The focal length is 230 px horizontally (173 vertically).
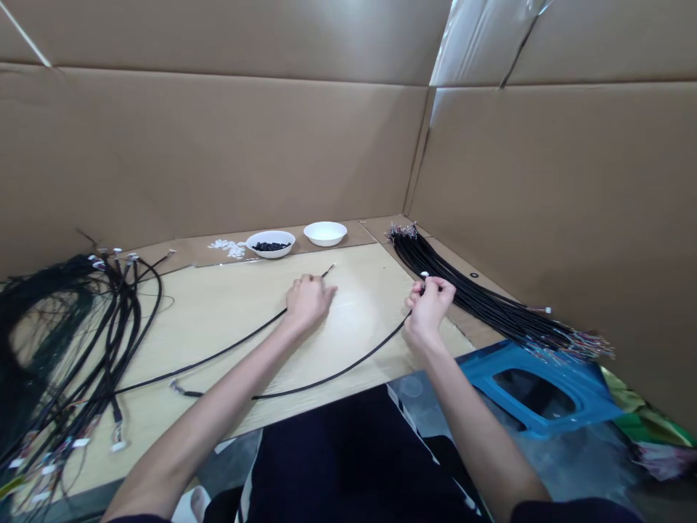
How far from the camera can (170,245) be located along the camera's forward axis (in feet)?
2.101

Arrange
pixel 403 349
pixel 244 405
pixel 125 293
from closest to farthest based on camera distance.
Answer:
pixel 244 405
pixel 403 349
pixel 125 293

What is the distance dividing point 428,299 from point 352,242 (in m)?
0.379

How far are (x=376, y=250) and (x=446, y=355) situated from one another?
15.89 inches

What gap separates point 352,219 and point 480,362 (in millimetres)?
884

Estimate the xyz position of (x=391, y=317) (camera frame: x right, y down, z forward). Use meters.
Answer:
(0.086, 0.149, 0.469)

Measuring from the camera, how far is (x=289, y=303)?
1.369ft

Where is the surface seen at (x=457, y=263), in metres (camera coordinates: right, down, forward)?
(0.281, 0.006, 0.598)

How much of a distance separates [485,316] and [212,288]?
56.7cm

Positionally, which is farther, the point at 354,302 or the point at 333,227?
the point at 333,227

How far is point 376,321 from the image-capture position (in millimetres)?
460

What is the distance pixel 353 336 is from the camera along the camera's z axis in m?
0.430

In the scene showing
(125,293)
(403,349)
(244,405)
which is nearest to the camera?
(244,405)

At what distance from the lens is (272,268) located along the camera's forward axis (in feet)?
1.879

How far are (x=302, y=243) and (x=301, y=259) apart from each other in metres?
0.071

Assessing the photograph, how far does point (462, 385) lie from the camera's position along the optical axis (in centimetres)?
29.0

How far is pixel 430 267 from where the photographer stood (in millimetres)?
577

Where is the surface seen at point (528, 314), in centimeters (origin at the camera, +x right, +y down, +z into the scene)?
(33.0, 13.0, 42.8)

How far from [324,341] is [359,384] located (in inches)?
4.16

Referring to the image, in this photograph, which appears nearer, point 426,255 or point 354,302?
point 354,302

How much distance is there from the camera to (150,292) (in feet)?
1.636

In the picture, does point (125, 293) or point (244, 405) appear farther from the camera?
point (125, 293)

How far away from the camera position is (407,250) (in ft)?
2.038
